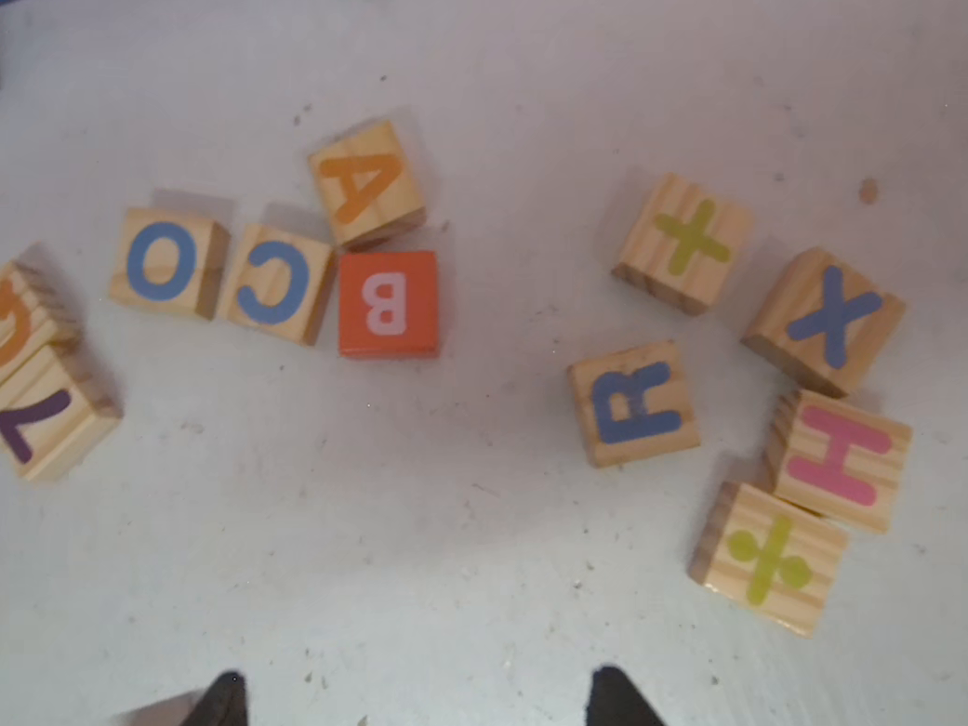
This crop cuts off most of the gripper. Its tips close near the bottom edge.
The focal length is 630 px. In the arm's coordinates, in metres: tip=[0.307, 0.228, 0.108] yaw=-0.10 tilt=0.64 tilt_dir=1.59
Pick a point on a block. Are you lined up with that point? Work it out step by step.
Block: at (768, 548)
Where the gripper would land if it went straight down: (462, 583)
Gap right in the picture ≈ 0.086 m
Gap up in the picture ≈ 0.013 m
Picture right, in the arm's axes = (cos(yaw), sin(yaw)) = (cos(-0.10), sin(-0.10)) = (0.995, -0.100)
Picture up, in the arm's axes = (-sin(yaw), cos(yaw)) = (0.100, 0.995)
Move = gap right · picture right + gap up · picture up = 0.086 · (0.995, -0.100) + 0.013 · (0.100, 0.995) = (0.087, 0.004) m
Target = tip + move = (0.307, 0.228) + (0.087, 0.004) = (0.394, 0.232) m
Length of the move = √(0.087² + 0.004²) = 0.087 m
Lined up (within 0.02 m)? 0.087 ≥ 0.02, so no
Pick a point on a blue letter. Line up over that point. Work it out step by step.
Blue letter: at (626, 386)
Where the gripper would land if it went straight down: (462, 583)
Gap right in the picture ≈ 0.049 m
Gap up in the picture ≈ 0.055 m
Picture right, in the arm's axes = (cos(yaw), sin(yaw)) = (cos(-0.10), sin(-0.10)) = (0.995, -0.100)
Picture up, in the arm's axes = (-sin(yaw), cos(yaw)) = (0.100, 0.995)
Move = gap right · picture right + gap up · picture up = 0.049 · (0.995, -0.100) + 0.055 · (0.100, 0.995) = (0.054, 0.050) m
Target = tip + move = (0.307, 0.228) + (0.054, 0.050) = (0.361, 0.278) m
Length of the move = √(0.054² + 0.050²) = 0.074 m
Lined up before moving (within 0.02 m)? 0.074 ≥ 0.02, so no
